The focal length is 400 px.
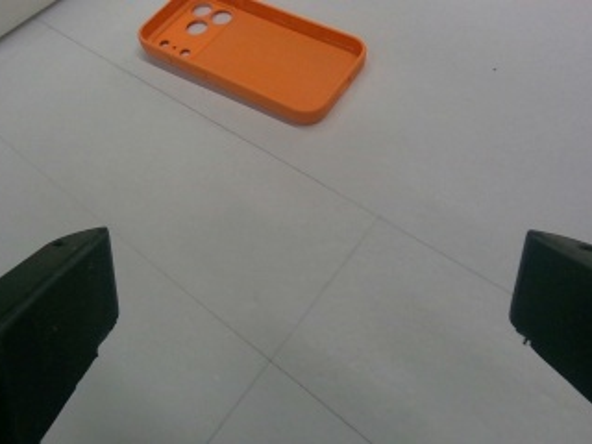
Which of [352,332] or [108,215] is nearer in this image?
[352,332]

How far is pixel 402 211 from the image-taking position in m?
0.217

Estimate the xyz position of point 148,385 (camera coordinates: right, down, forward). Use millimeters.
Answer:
(-69, 76, 184)

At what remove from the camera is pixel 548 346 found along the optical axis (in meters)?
0.086

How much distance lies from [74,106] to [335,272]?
0.214 m

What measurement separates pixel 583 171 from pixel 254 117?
7.38 inches

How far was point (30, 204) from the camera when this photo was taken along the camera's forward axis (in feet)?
0.771

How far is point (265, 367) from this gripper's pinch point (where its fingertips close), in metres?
0.096

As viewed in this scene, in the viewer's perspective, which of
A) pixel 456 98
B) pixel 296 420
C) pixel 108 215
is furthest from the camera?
pixel 456 98

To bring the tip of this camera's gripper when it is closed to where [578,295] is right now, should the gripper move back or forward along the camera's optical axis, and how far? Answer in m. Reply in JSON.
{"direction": "back", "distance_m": 0.034}

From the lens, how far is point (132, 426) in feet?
0.577

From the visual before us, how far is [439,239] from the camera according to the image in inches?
8.22

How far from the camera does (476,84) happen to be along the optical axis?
0.256 metres

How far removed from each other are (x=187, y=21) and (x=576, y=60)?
26.6cm

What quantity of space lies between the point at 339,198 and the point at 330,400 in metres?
0.103

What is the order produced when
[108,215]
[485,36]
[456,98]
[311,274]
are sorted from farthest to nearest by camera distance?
1. [485,36]
2. [456,98]
3. [108,215]
4. [311,274]

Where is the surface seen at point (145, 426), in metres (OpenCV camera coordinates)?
(-0.068, 0.092, 0.176)

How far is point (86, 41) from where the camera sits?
30.2 centimetres

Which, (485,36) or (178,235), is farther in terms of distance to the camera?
(485,36)

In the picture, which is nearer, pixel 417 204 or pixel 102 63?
pixel 417 204

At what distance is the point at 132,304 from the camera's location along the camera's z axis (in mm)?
203

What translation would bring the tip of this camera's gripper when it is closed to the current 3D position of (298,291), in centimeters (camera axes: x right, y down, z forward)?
(-0.2, 2.8, 8.8)

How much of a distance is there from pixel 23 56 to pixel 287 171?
9.39 inches

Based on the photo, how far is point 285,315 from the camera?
0.196 meters

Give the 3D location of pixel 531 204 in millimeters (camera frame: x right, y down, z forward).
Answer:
(122, -9, 215)

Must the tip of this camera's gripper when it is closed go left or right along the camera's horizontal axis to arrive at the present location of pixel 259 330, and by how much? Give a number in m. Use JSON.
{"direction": "left", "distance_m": 0.020}

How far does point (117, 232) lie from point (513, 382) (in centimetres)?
20.9
